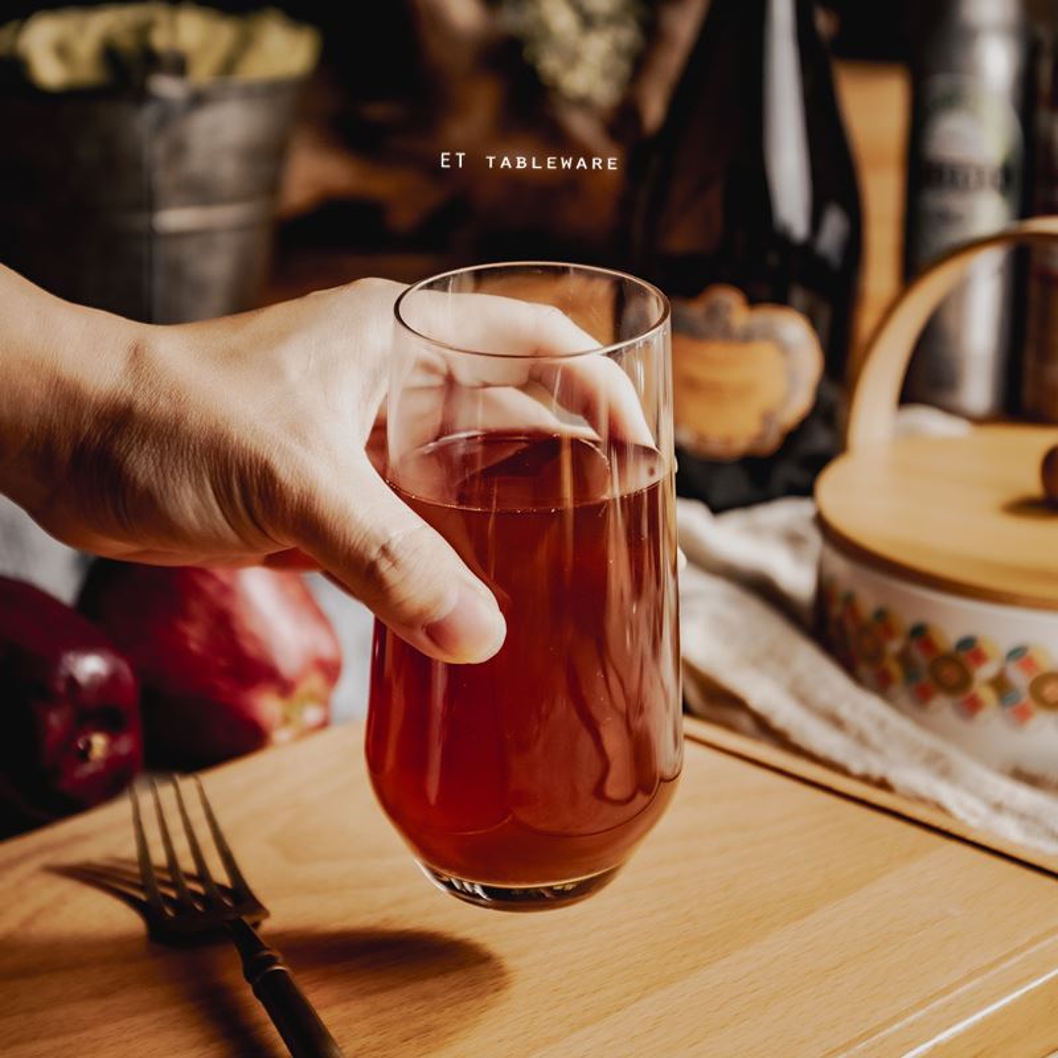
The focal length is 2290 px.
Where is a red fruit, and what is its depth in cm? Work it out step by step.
Position in the image: (218, 656)
Endpoints: (81, 590), (329, 709)
Size in the image = sqrt((329 - 81)^2 + (709 - 590)^2) = 275 px
Actual size: about 7.9 cm
Distance from the camera = focal length * actual size / size in the image = 2290 * 7.9 / 275 = 65.8 cm
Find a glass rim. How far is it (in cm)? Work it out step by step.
Position in the image: (544, 266)
Endpoints: (393, 306), (671, 308)
Size in the image = sqrt((671 - 393)^2 + (308 - 306)^2) = 278 px
Actual size: about 5.8 cm
Distance from the camera = focal length * actual size / size in the image = 2290 * 5.8 / 278 = 47.8 cm
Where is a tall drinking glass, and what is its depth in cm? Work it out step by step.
Position in the image: (557, 570)
Endpoints: (525, 909), (541, 263)
Size in the image = sqrt((541 - 525)^2 + (909 - 263)^2) = 646 px
Actual size: about 13.4 cm
Distance from the camera = focal length * actual size / size in the image = 2290 * 13.4 / 646 = 47.5 cm
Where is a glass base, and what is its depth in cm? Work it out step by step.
Position in the image: (520, 894)
Endpoints: (422, 870), (607, 884)
Size in the image = sqrt((607 - 422)^2 + (884 - 870)^2) = 186 px
Actual size: about 4.1 cm
Distance from the camera = focal length * actual size / size in the image = 2290 * 4.1 / 186 = 50.5 cm
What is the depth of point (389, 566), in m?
0.46
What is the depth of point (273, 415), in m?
0.49
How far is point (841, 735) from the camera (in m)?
0.65
